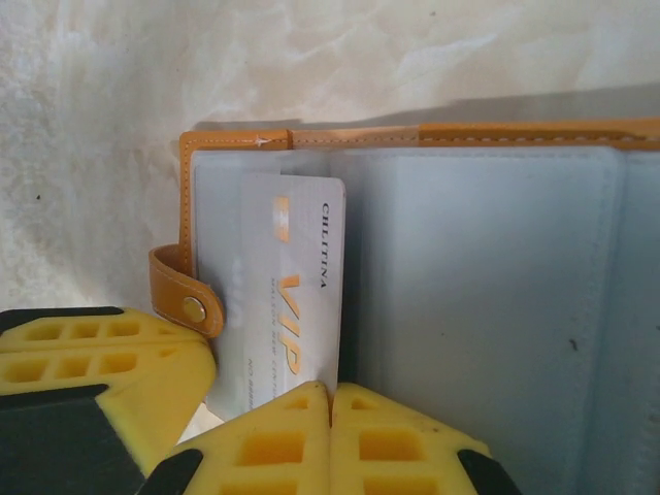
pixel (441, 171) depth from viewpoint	3.1 inches
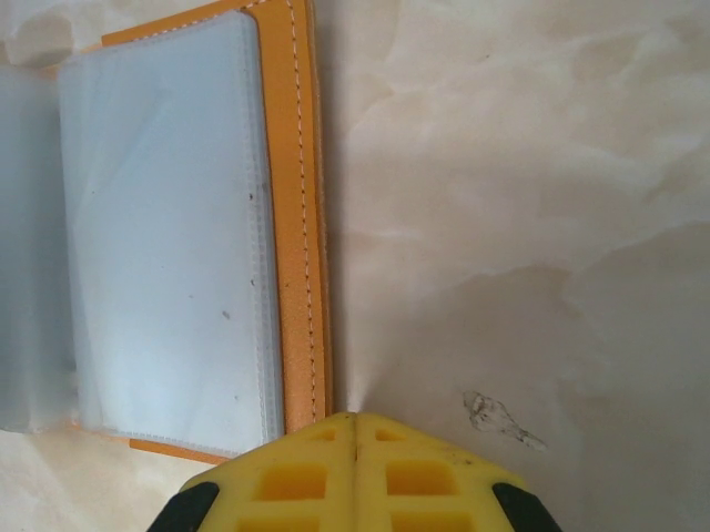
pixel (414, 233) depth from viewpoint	3.4 inches
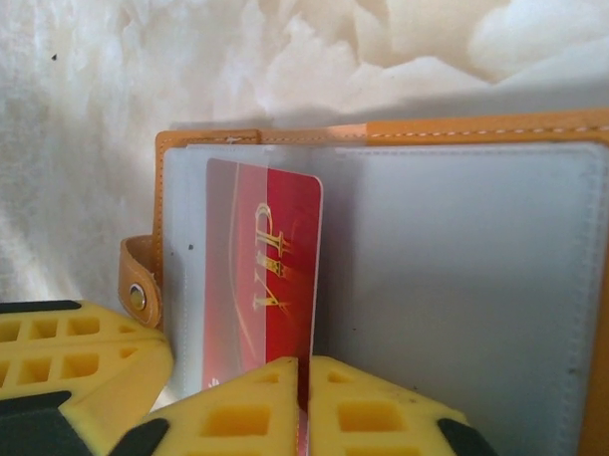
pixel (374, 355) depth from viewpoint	3.8 inches
